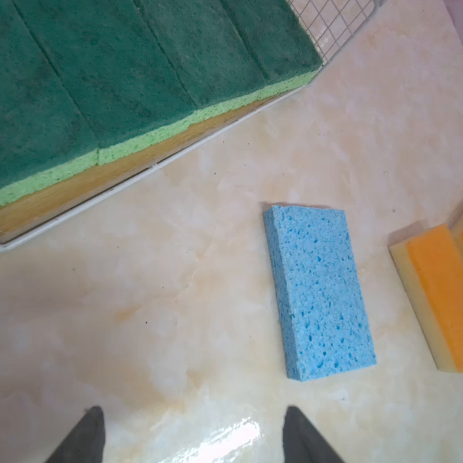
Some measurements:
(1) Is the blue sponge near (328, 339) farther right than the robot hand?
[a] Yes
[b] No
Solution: [a] Yes
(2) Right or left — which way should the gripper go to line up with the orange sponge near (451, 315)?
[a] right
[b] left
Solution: [a] right
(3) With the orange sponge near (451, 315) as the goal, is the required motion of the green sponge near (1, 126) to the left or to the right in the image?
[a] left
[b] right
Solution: [b] right
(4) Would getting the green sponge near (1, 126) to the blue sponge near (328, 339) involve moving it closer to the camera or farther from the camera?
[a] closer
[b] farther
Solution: [b] farther
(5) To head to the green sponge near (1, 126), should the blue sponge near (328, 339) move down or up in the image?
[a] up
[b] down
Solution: [a] up
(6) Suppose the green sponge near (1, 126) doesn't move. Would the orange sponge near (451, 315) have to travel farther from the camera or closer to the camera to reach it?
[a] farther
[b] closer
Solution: [b] closer
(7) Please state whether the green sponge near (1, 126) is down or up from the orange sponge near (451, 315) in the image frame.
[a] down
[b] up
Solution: [b] up
